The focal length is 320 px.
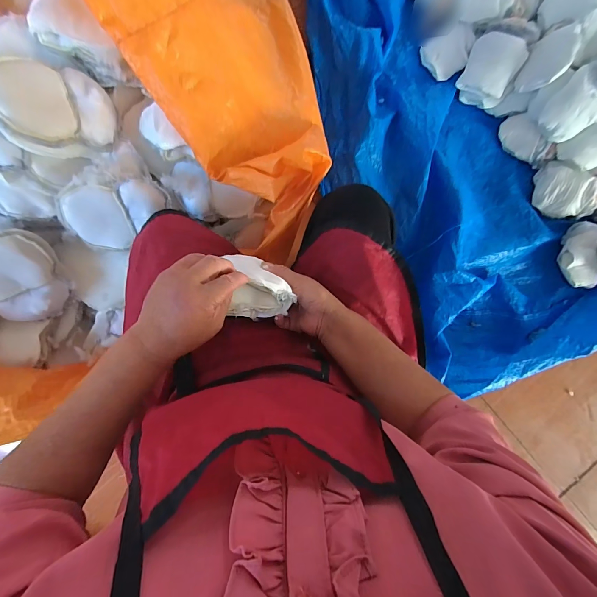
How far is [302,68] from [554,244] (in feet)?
2.659

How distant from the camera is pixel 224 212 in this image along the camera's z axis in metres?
0.657

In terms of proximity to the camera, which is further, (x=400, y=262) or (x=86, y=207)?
(x=86, y=207)

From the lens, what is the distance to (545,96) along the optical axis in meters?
0.835

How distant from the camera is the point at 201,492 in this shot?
0.632ft

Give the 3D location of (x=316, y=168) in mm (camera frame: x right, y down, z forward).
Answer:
(31, -220, 573)

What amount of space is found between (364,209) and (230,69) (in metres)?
0.315

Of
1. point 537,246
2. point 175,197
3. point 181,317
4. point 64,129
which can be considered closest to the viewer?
point 181,317

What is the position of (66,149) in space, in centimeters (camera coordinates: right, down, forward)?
(-38.3, -24.0, 53.9)

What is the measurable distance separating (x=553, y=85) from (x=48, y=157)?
109.5cm

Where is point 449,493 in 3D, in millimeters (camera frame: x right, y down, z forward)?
(103, 135, 209)

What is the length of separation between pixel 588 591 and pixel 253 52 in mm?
752

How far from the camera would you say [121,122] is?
602mm

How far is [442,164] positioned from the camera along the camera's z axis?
82.5cm

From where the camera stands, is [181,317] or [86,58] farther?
[86,58]

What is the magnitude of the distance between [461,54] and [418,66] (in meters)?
0.104

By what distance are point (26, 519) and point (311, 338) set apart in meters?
0.359

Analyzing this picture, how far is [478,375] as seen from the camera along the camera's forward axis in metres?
0.850

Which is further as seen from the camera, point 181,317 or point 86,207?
point 86,207

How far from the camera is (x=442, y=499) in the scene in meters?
0.206

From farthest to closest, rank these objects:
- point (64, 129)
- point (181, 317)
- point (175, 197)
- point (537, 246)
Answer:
point (537, 246) > point (175, 197) > point (64, 129) > point (181, 317)

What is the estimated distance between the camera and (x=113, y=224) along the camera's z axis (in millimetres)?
591

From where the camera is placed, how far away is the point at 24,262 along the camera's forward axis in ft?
1.788
